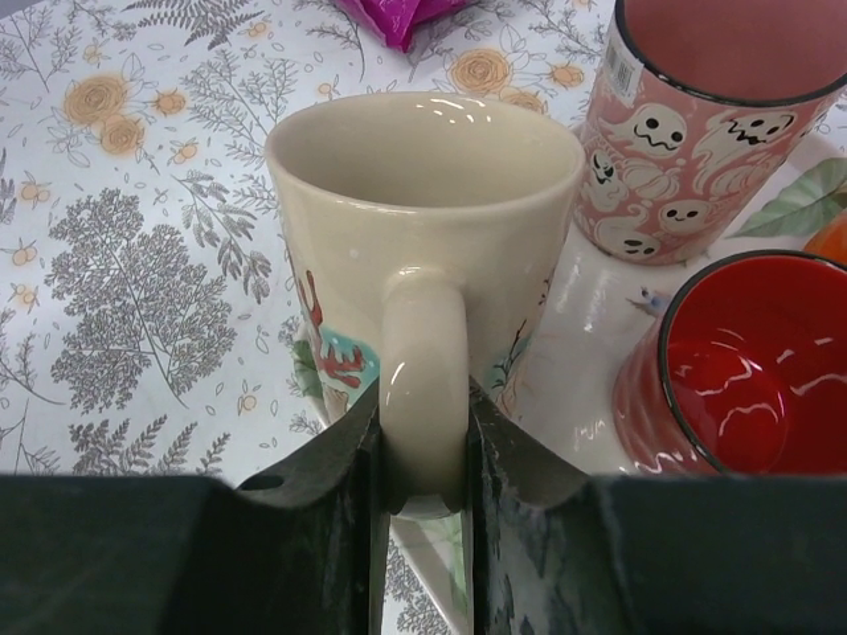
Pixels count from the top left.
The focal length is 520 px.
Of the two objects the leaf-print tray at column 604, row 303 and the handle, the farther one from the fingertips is the leaf-print tray.
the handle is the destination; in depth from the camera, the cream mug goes closer
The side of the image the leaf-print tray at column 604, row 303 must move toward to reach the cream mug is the left.
